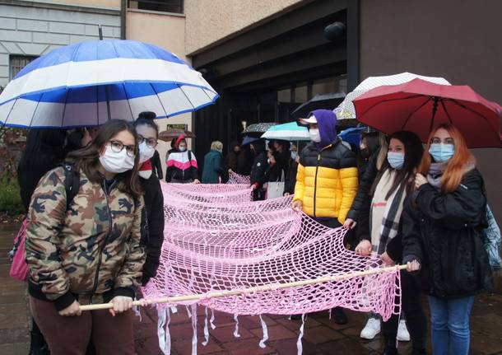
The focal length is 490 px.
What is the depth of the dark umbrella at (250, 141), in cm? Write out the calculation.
Edges: (241, 142), (259, 138)
True size: about 35.8 cm
Size in the image = sqrt((259 - 241)^2 + (142 - 138)^2) = 18 px
Distance from the camera = focal length * true size / size in the image = 490 * 35.8 / 18 = 974.6 cm
